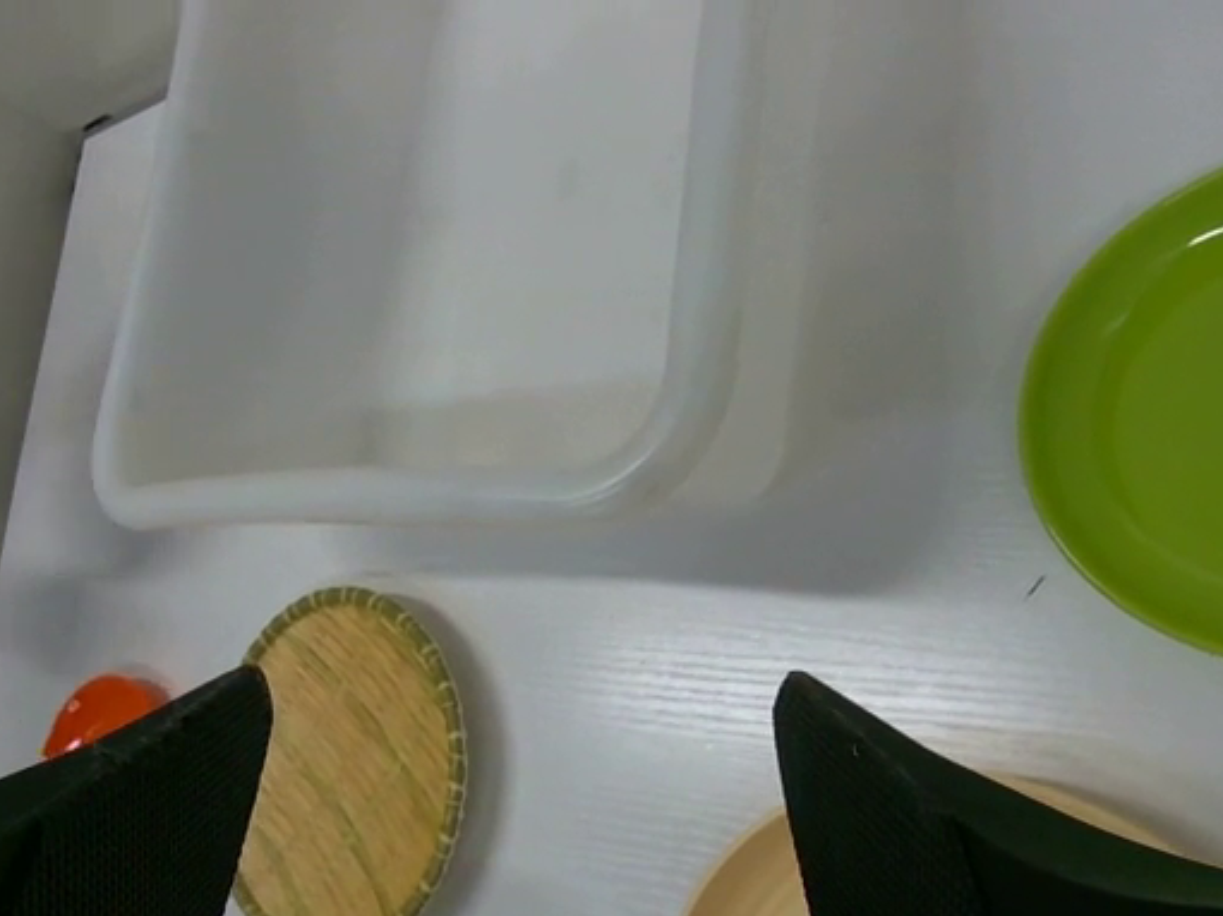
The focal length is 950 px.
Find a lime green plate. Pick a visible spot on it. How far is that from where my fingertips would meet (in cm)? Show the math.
Where the fingertips would meet: pixel (518, 689), depth ≈ 14.9 cm
Lime green plate: pixel (1161, 408), depth ≈ 28.1 cm
Forward = object depth - fingertip depth = 28.1 - 14.9 = 13.2 cm
Right of the fingertips ≈ 18.9 cm
Down from the fingertips ≈ -6.7 cm
Straight-line distance = √(forward² + right² + down²) = √(13.2² + 18.9² + (-6.7)²) = 24.0 cm
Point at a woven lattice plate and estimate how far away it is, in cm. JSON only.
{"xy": [360, 797], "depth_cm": 45.3}
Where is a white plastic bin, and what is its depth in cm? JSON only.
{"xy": [468, 264], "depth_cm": 47.8}
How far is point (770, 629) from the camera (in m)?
0.351
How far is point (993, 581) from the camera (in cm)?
30.8
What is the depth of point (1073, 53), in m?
0.322
